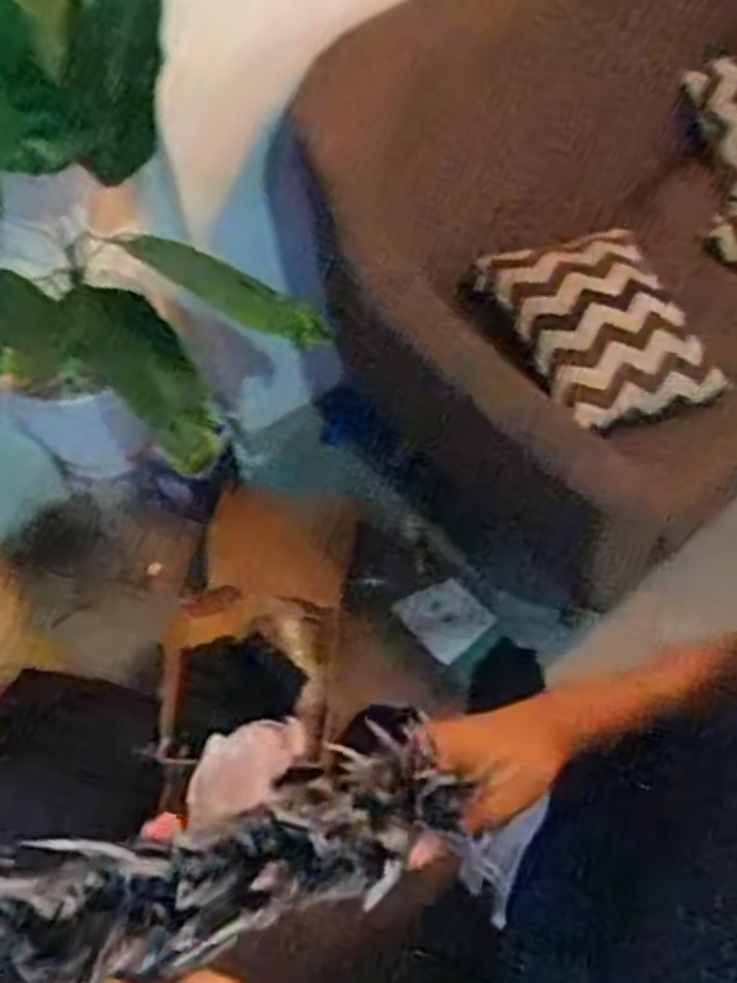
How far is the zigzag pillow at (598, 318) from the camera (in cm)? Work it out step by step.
Endpoints: (471, 269), (727, 386)
True size ≈ 43.8 cm
Size in pixels = √((727 − 471)² + (386 − 269)²) = 281 px
Focal length ≈ 920 px
Depth = focal length × true size ÷ size in pixels = 920 × 43.8 ÷ 281 = 143.4 cm
